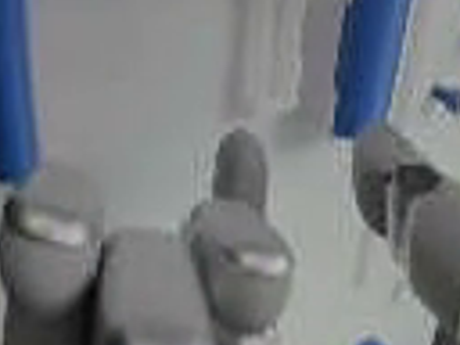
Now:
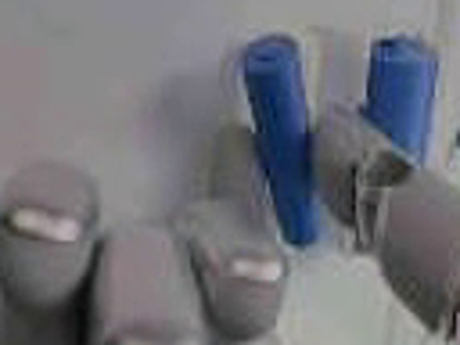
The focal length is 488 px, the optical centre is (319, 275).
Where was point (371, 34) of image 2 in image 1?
out of view
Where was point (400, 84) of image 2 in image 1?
out of view
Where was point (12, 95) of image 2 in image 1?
out of view
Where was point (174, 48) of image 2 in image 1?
out of view
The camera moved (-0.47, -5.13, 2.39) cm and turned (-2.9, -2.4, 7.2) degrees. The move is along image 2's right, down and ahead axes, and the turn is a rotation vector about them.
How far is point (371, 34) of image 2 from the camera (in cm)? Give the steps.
Same point in image 1: out of view, so can't triangulate
Estimated depth ≈ 16.7 cm
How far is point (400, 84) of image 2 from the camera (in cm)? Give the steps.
Same point in image 1: out of view, so can't triangulate
Estimated depth ≈ 14.4 cm
